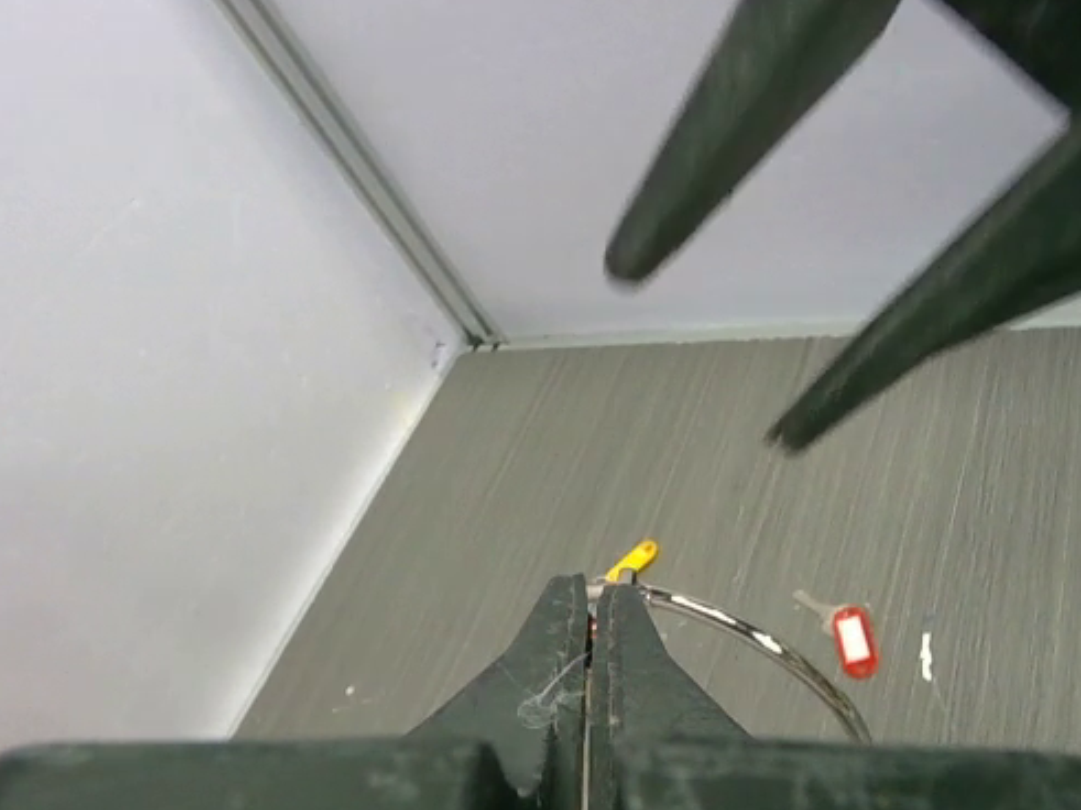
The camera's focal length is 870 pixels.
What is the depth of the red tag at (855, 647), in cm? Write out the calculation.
Physical size: about 4.7 cm
Endpoints: (844, 607), (864, 677)
Size in pixels = sqrt((864 - 844)^2 + (677 - 607)^2) = 73 px
Depth = focal length * physical size / size in pixels = 870 * 4.7 / 73 = 56.0 cm
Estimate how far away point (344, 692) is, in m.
0.716
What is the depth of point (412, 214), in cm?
87.9
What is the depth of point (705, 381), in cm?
75.2
